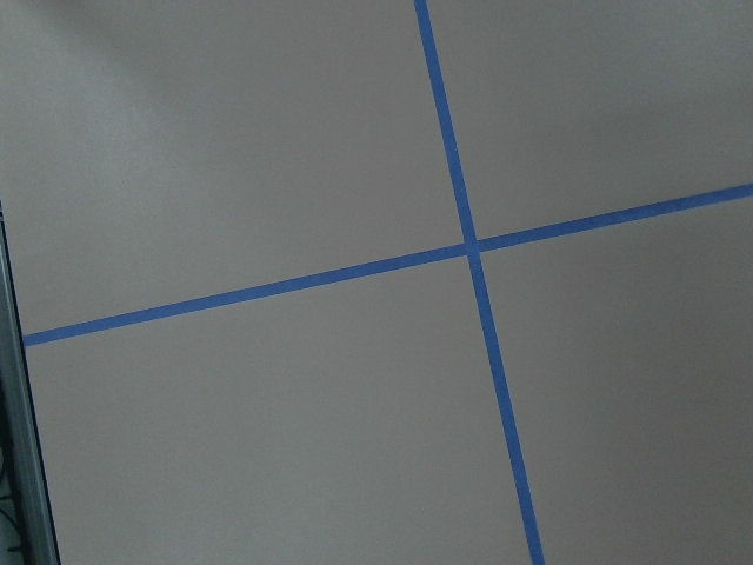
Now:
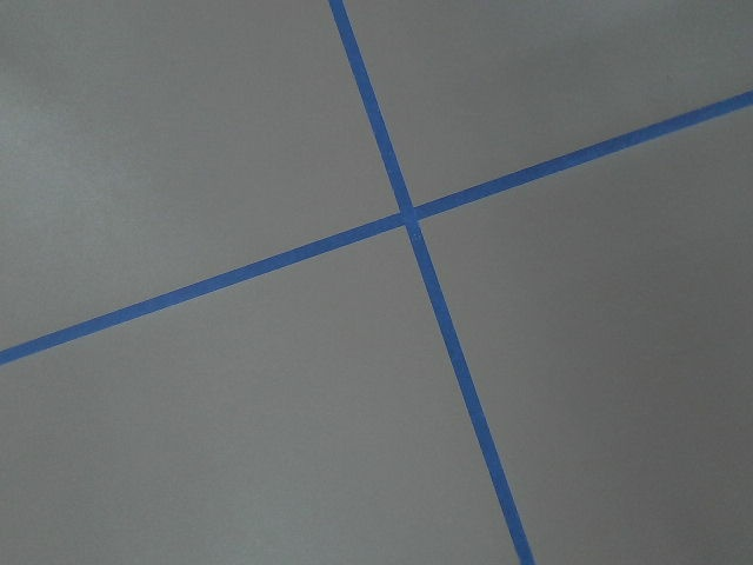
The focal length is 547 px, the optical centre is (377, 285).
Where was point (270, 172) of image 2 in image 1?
[352, 193]
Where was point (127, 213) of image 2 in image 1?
[221, 214]
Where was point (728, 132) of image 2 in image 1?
out of view
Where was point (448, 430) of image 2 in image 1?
[483, 442]
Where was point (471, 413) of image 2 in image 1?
[505, 430]
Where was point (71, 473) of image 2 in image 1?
[145, 436]
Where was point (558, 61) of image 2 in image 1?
[623, 126]
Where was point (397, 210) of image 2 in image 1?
[461, 240]
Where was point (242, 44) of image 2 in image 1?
[342, 76]
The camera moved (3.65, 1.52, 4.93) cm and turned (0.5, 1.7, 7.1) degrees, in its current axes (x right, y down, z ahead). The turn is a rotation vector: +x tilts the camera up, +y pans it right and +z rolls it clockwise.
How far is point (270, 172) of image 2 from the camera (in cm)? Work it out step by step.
Same point in image 1: (352, 193)
Lens distortion: small
With the camera's turn undone = (352, 193) rotated by (-0.5, -1.7, -7.1) degrees = (325, 203)
Parallax in x = 325 − 270 = 55 px
Pixels from centre = 325 − 377 = -52 px
Depth = (focal length × move right − pixels from centre × move ahead) ÷ parallax = (547 × 3.65 − (-52) × 4.93) ÷ 55 = (1996.55 − (-256.36)) ÷ 55 = 2252.91 ÷ 55 = 41.0 cm
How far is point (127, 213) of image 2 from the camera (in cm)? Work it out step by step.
Same point in image 1: (221, 214)
Lens distortion: small
With the camera's turn undone = (221, 214) rotated by (-0.5, -1.7, -7.1) degrees = (196, 239)
Parallax in x = 196 − 127 = 69 px
Pixels from centre = 196 − 377 = -181 px
Depth = (focal length × move right − pixels from centre × move ahead) ÷ parallax = (547 × 3.65 − (-181) × 4.93) ÷ 69 = (1996.55 − (-892.33)) ÷ 69 = 2888.88 ÷ 69 = 41.9 cm
